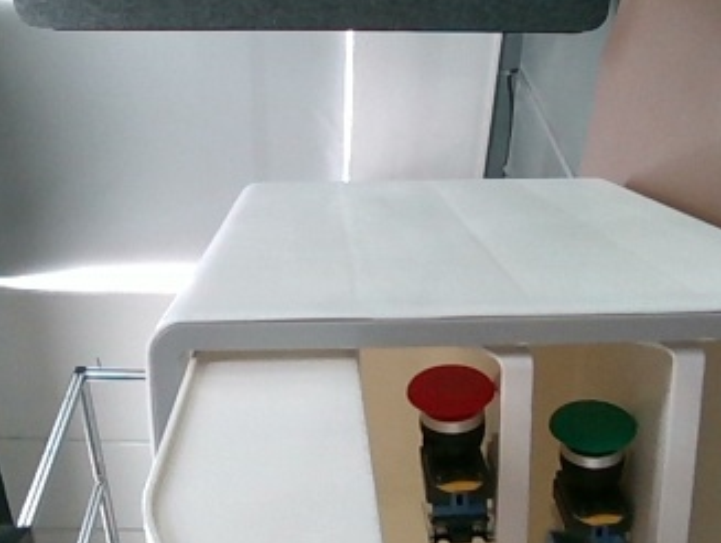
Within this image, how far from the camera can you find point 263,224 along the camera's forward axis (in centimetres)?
48.5

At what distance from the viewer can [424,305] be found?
0.33 meters

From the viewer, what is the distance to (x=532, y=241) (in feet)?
1.43

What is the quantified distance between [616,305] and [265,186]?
34.5 centimetres

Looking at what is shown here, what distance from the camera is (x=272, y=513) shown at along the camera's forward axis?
0.727 ft

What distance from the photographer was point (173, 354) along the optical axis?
0.31 metres

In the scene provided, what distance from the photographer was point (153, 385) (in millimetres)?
313

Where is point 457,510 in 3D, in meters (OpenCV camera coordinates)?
(0.043, 0.106, 0.383)

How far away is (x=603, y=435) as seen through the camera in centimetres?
39.1

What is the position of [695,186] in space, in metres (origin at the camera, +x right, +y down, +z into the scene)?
(0.208, -0.053, 0.533)

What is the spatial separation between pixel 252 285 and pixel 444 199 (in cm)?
22.9

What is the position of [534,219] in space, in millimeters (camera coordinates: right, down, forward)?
(98, -30, 487)

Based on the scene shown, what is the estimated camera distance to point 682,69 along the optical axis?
55.1 centimetres

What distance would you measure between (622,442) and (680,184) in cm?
23.3

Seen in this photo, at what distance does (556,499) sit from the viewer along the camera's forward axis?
41.5 centimetres
